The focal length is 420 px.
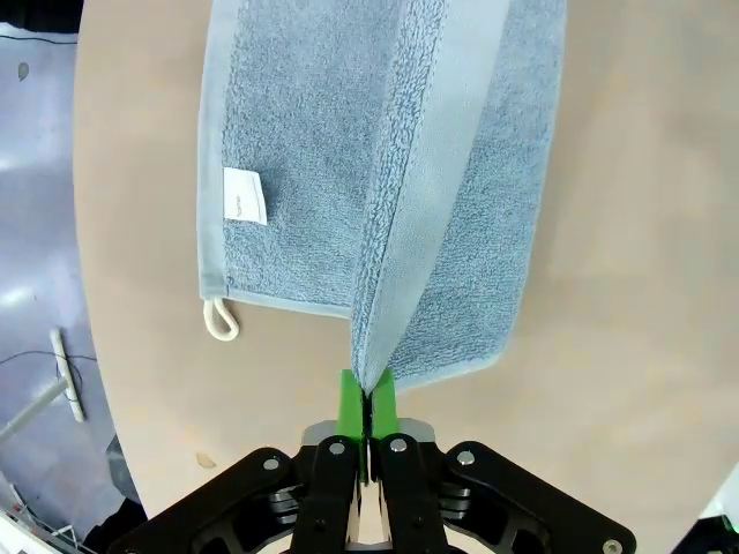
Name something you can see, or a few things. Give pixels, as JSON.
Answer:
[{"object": "towel", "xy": [393, 196]}]

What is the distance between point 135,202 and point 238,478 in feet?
0.737

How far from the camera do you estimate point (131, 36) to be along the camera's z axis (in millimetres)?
210

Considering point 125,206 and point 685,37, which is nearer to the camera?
point 685,37

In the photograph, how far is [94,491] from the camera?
1942 millimetres

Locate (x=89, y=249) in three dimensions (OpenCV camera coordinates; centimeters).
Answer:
(-21.2, -2.7, 27.0)

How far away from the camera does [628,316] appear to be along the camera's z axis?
23.1 cm

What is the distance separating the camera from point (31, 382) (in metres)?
1.670

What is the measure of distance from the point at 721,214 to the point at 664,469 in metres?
0.216

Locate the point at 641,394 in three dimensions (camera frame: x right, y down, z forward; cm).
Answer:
(19.5, 7.8, 24.8)

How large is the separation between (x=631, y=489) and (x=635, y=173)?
262 mm

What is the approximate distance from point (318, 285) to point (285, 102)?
109 millimetres

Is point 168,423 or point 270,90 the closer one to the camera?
point 270,90

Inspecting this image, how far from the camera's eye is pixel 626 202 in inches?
8.18

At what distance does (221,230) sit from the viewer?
247 millimetres

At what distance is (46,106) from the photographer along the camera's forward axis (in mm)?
1131

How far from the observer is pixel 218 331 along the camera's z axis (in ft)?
0.898

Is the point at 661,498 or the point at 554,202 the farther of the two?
the point at 661,498
